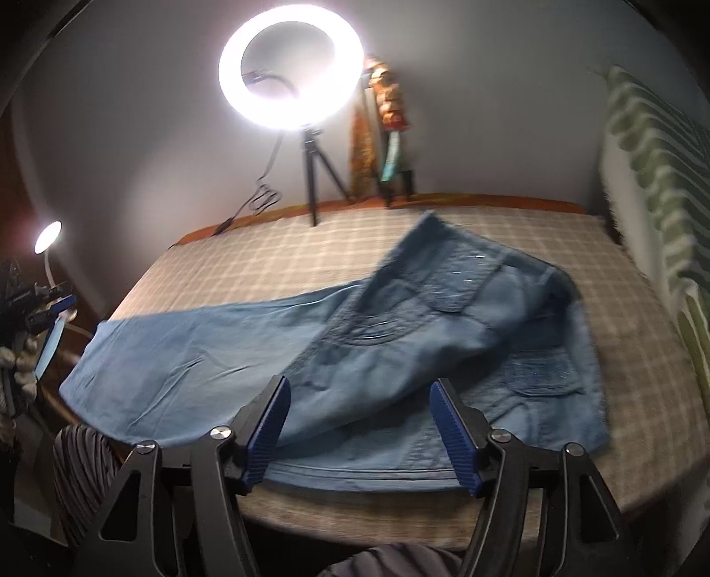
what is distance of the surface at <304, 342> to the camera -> 291 mm from the camera.
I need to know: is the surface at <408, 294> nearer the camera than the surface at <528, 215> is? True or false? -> True.
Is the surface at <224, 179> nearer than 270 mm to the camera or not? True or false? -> False.
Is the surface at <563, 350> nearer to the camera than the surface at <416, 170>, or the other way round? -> Going with the surface at <563, 350>.
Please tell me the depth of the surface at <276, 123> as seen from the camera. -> It's 433 mm away.
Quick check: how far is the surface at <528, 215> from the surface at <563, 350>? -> Roughly 352 mm.
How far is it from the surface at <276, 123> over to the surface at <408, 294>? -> Just about 430 mm.
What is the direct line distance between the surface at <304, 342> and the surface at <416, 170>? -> It's about 480 mm.
